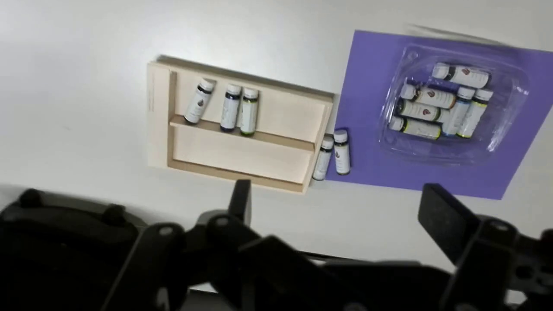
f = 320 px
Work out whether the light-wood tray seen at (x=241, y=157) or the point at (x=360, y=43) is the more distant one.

The light-wood tray seen at (x=241, y=157)

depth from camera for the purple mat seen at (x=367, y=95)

Approximately 505 millimetres

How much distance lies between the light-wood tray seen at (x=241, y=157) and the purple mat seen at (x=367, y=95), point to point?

Approximately 239 millimetres

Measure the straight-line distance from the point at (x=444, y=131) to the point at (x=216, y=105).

Approximately 368 millimetres

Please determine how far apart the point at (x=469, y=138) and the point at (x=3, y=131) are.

Approximately 799 millimetres

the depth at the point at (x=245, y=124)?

Approximately 516 millimetres

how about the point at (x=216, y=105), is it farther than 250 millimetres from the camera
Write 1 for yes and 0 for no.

1

